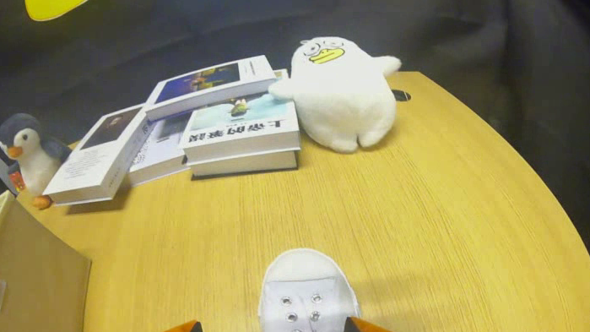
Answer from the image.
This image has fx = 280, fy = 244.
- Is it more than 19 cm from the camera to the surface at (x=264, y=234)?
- yes
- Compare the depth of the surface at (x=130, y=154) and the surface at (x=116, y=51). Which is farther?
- the surface at (x=116, y=51)
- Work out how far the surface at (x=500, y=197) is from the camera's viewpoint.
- 31.5 cm
